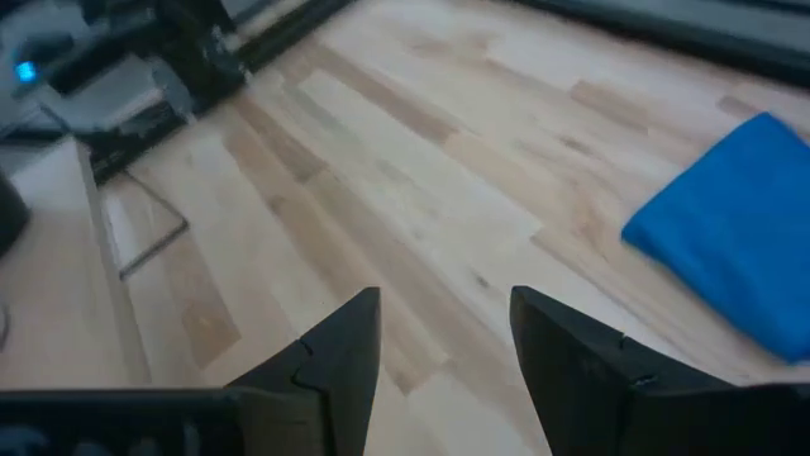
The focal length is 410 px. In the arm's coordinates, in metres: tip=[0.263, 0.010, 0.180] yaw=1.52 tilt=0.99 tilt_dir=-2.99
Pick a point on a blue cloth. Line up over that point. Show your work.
Blue cloth: pixel (722, 227)
Spot straight below the gripper: (511, 424)
Offset right in the picture ≈ 0.161 m
Offset up in the picture ≈ 0.116 m
Picture right, in the arm's axes = (cos(yaw), sin(yaw)) = (cos(1.52), sin(1.52)) = (0.051, 0.999)
Picture up, in the arm's axes = (-sin(yaw), cos(yaw)) = (-0.999, 0.051)
Move = offset right * picture right + offset up * picture up = 0.161 * (0.051, 0.999) + 0.116 * (-0.999, 0.051) = (-0.108, 0.167) m
Goal = tip + move = (0.263, 0.010) + (-0.108, 0.167) = (0.155, 0.177) m
Length of the move = sqrt((-0.108)^2 + 0.167^2) = 0.199 m
Lined up to begin with (within 0.02 m)? 0.199 >= 0.02, so no
